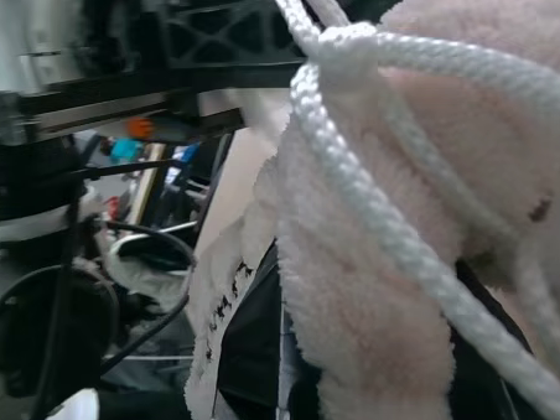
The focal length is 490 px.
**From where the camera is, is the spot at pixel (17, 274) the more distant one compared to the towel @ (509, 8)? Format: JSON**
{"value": true}

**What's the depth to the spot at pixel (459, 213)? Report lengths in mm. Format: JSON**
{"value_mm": 62}

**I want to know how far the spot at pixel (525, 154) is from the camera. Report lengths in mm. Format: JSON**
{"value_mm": 60}

